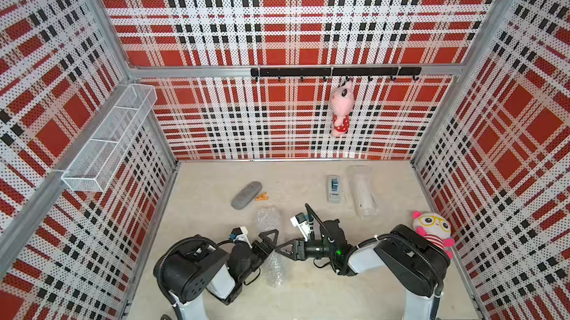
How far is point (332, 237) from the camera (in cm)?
72.2
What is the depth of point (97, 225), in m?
0.784
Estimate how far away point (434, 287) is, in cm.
49.6
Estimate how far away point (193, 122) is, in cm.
111.8
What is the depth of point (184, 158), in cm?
127.4
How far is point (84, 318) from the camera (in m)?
0.723
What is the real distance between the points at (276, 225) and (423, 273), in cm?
52.6
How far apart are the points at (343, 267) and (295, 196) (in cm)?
45.2
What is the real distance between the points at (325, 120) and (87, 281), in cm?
100.9
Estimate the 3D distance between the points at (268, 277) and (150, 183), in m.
0.651
